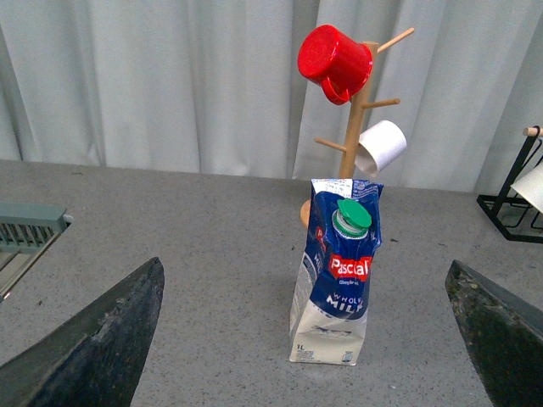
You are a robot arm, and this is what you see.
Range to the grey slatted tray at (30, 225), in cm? 56.5 centimetres
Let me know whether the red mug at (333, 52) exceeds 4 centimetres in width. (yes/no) Yes
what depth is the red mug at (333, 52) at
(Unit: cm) 38.9 centimetres
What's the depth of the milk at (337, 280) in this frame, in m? 0.278 metres
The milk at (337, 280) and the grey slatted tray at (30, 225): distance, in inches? 21.4 inches
